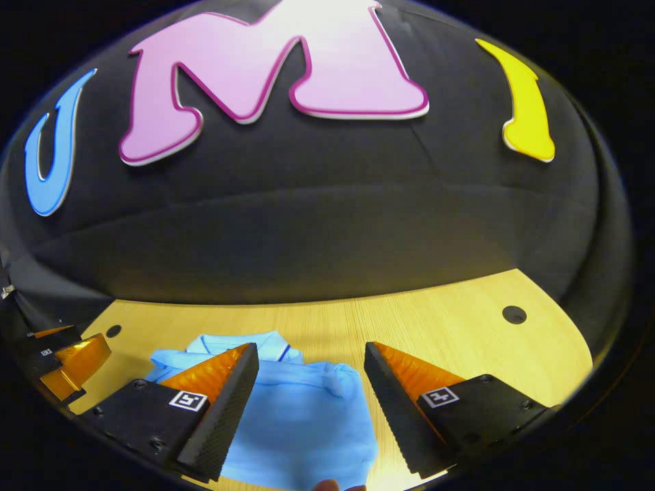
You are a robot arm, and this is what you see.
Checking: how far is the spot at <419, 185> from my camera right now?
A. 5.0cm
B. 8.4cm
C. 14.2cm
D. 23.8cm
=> D
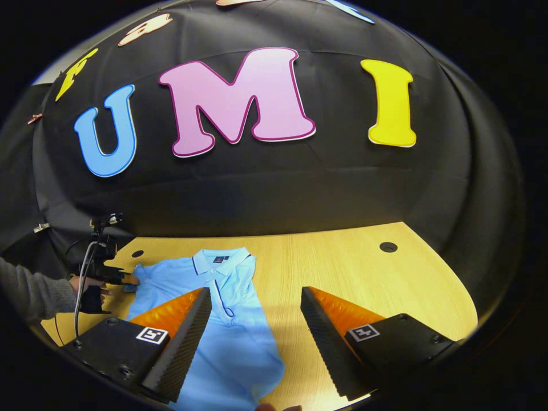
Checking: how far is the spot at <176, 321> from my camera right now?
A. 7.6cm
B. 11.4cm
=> A
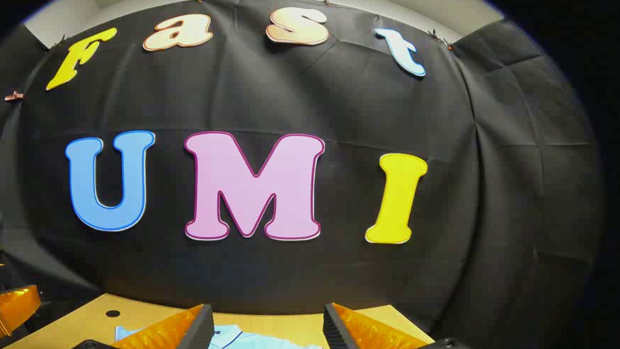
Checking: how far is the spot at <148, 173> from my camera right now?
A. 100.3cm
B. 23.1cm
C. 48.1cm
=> C
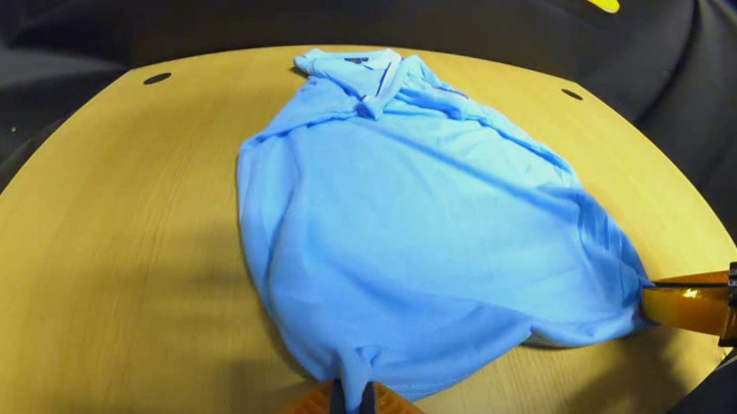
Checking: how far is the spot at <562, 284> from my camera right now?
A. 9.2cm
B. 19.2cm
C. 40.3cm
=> B
